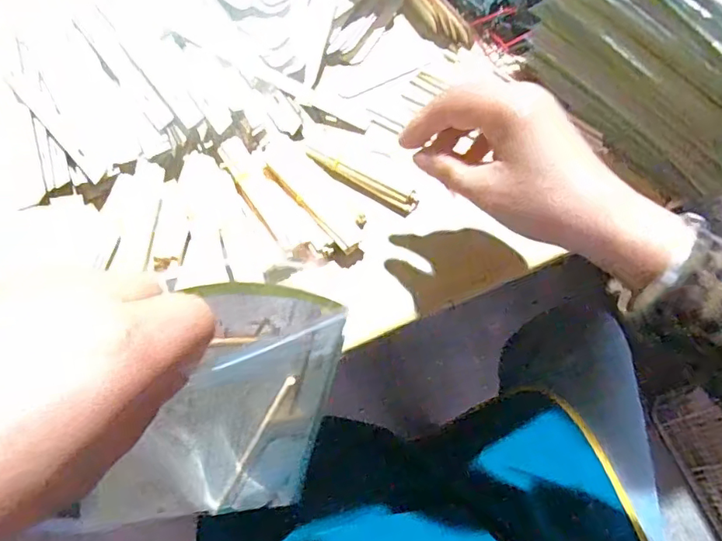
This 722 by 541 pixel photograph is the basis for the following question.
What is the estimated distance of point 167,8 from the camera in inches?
18.80

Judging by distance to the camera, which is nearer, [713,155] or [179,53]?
[713,155]

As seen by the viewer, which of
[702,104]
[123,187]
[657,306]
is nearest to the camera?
[657,306]

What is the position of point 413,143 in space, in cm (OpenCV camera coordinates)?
(3.3, -8.0, 34.1)

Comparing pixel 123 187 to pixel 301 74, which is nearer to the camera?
pixel 123 187

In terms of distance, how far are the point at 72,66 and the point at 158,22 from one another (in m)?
0.084

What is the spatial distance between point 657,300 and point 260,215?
26.6 cm

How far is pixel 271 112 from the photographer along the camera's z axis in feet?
1.477

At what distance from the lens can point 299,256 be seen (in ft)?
1.300

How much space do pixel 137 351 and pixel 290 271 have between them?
0.728 ft

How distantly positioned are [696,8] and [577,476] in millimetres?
398

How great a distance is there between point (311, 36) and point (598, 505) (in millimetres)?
497

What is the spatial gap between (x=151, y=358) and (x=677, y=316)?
25.8cm

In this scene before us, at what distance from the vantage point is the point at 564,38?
1.419ft

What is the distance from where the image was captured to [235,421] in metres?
0.349

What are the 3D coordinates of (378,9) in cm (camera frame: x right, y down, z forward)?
(1.6, -24.4, 50.6)

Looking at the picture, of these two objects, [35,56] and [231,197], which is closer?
[231,197]

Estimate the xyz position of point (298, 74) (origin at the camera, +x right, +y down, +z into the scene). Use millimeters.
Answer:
(-55, -172, 473)

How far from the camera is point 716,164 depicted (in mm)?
385

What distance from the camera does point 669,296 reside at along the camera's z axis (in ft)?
0.913

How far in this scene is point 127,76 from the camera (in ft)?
1.477

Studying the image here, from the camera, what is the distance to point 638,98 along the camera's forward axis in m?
0.409

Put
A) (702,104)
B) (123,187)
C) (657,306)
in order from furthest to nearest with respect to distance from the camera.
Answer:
(123,187), (702,104), (657,306)
